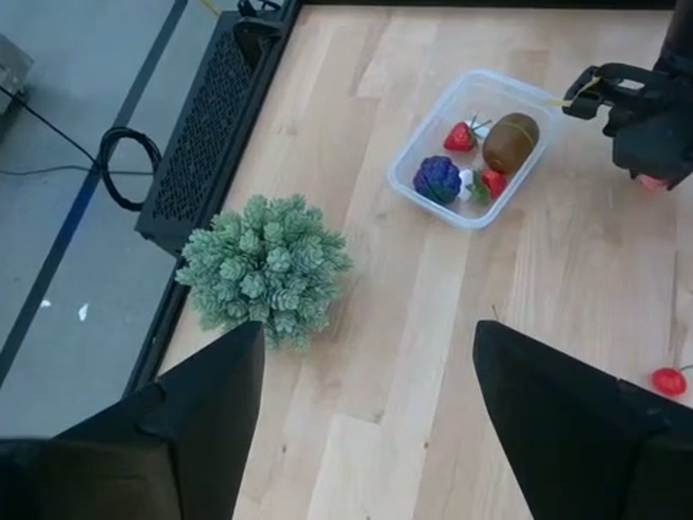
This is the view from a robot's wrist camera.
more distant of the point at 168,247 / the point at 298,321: point at 168,247
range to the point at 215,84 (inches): 40.7
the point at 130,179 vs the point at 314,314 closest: point at 314,314
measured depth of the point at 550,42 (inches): 22.7
